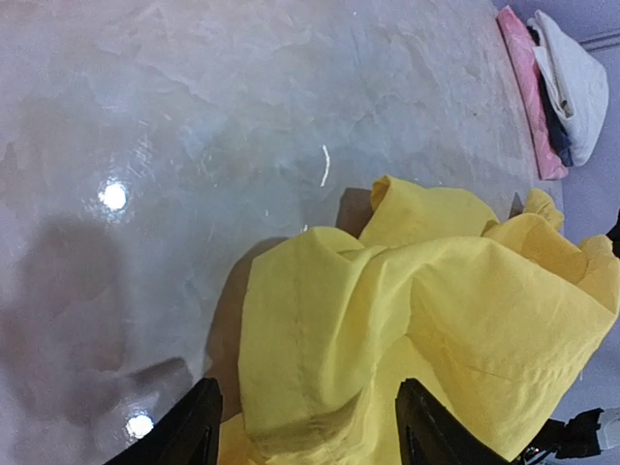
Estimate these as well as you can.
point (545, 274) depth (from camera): 4.3 in
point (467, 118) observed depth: 10.4 in
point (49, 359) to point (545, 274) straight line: 7.6 in
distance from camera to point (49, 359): 3.4 in
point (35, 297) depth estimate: 3.4 in
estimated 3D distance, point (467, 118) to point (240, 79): 8.6 in
